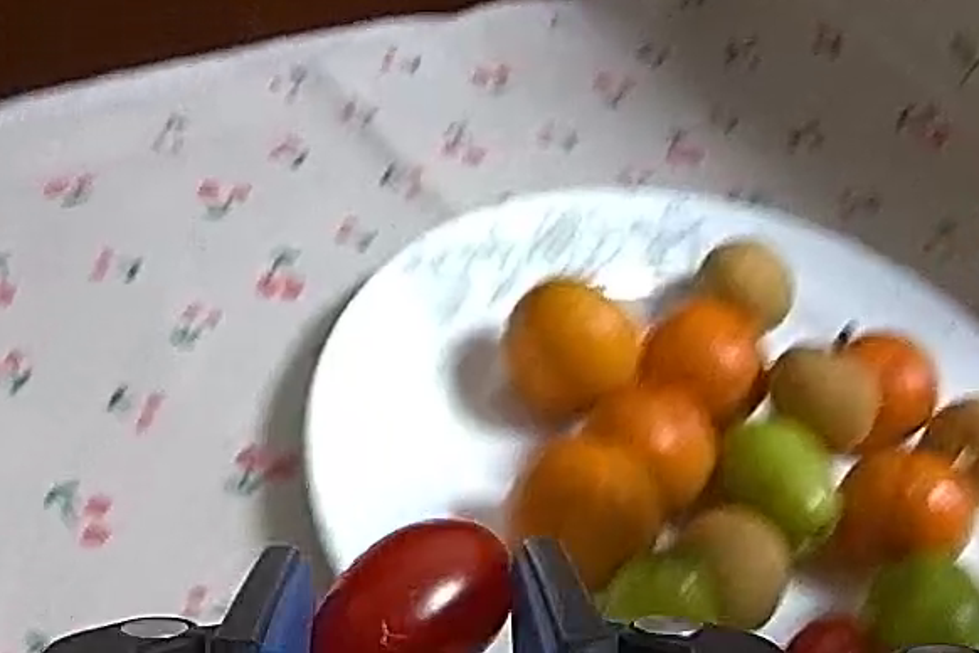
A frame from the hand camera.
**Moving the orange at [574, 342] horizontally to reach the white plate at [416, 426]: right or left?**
left

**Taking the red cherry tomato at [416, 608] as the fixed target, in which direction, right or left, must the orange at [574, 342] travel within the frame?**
left

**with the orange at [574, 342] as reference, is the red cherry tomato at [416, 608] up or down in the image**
down

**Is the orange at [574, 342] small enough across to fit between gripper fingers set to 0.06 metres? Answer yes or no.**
yes

